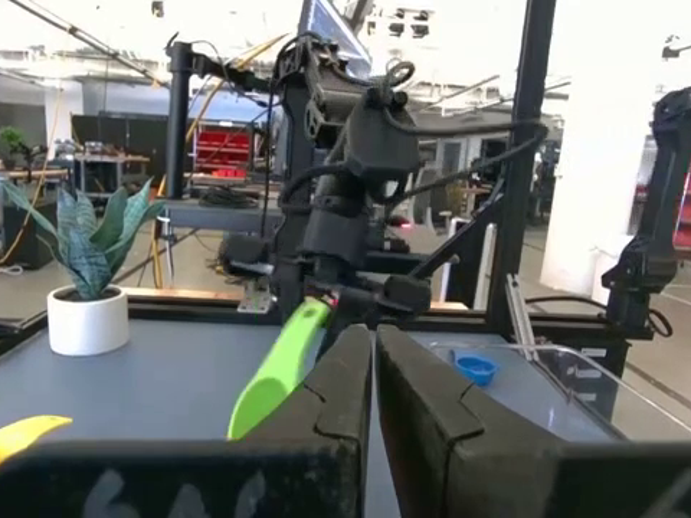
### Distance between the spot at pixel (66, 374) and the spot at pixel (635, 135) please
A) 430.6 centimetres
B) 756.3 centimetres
A

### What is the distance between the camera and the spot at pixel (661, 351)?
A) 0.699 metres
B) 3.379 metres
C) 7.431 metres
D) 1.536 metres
B

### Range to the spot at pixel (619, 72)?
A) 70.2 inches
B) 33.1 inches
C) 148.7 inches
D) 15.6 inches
C

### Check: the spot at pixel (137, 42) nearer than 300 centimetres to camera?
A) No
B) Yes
A

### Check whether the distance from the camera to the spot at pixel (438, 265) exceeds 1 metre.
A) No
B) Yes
A

